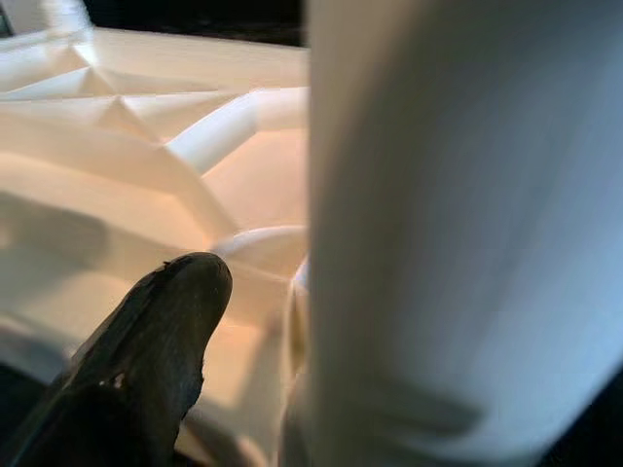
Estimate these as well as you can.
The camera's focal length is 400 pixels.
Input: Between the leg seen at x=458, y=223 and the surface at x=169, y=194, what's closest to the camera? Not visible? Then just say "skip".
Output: The leg seen at x=458, y=223.
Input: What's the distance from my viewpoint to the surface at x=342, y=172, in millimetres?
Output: Approximately 65 mm.
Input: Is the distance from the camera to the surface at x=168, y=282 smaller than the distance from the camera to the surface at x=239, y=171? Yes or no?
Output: Yes.
